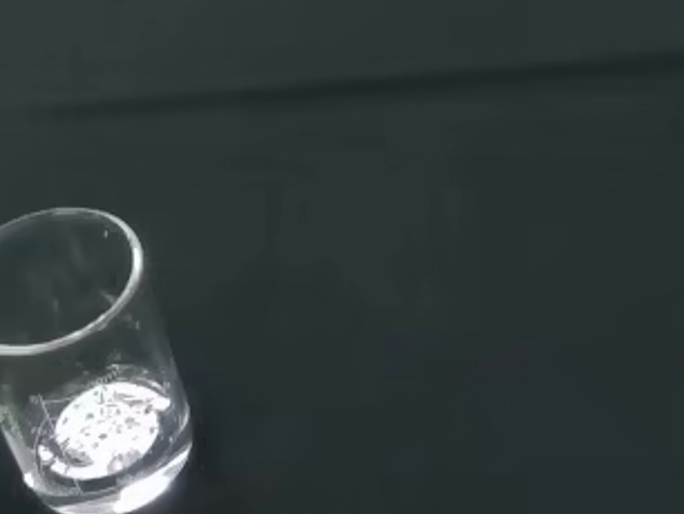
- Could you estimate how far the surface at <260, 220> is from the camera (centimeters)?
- Around 61.7 cm
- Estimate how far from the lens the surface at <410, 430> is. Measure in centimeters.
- Around 52.1 cm
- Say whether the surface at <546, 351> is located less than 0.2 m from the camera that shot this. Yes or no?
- No
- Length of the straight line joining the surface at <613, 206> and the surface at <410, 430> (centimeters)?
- Around 14.6 cm
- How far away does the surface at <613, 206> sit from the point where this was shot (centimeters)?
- Around 59.2 cm
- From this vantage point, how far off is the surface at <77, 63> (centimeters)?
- Around 72.2 cm
